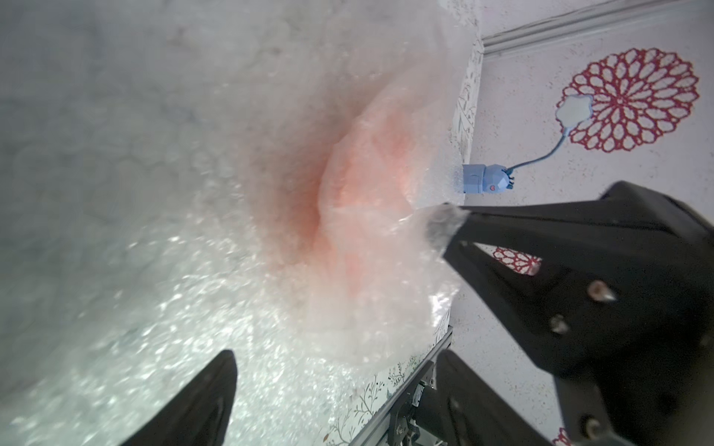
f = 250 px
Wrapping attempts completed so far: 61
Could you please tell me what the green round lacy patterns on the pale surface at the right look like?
Those patterns are actually red rather than green, and they look like lacy flowers.
Which of the spread bubble wrap at pixel (154,289) and the spot at pixel (206,391) is at the front, depth-wise?
the spot at pixel (206,391)
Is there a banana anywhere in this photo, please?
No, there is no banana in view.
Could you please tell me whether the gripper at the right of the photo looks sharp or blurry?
Somewhat blurry
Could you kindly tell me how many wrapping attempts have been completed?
61 attempts
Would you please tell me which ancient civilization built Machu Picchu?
The Inca
The spot at pixel (67,137) — depth? Use cm.
approximately 8.6 centimeters
